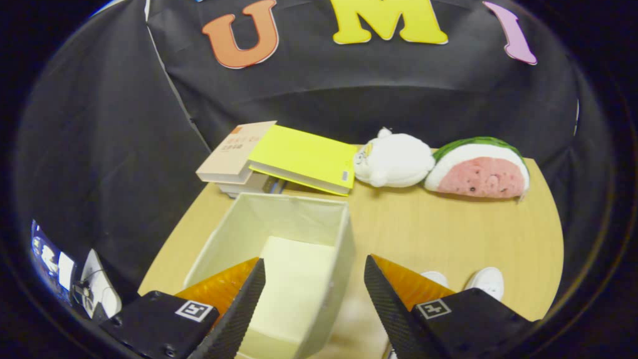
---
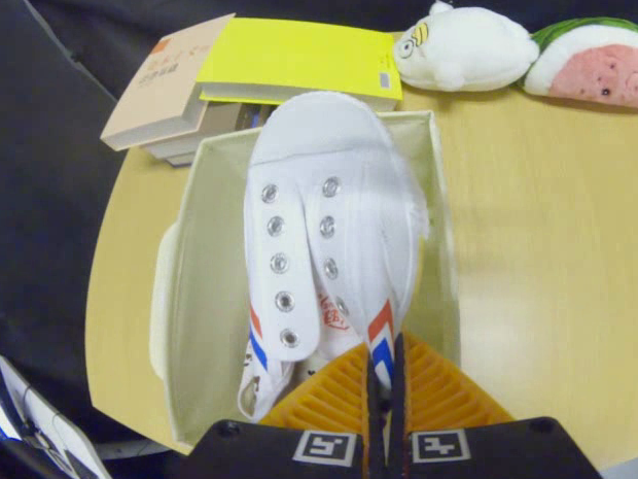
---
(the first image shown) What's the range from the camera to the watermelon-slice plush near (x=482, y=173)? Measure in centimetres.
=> 32.5
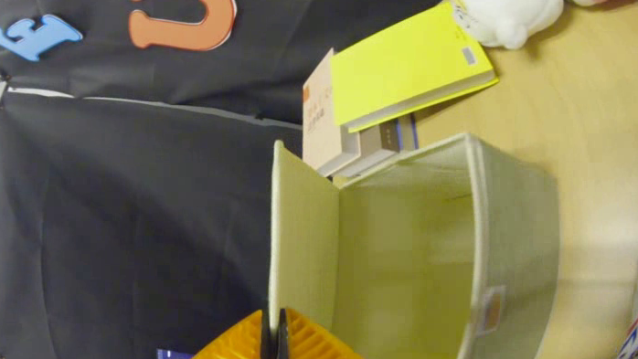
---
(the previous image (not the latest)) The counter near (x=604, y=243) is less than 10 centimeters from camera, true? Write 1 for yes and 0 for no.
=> 0
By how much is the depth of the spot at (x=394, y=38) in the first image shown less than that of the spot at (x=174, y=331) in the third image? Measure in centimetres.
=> 49.0
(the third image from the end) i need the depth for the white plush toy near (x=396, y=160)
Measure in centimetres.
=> 41.5
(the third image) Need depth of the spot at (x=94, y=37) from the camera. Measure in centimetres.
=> 47.7
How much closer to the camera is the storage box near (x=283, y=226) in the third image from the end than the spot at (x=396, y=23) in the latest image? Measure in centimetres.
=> 10.0
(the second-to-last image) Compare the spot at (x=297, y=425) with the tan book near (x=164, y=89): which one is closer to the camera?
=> spot at (x=297, y=425)
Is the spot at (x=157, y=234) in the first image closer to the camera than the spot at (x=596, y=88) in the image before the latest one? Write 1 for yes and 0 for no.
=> 0
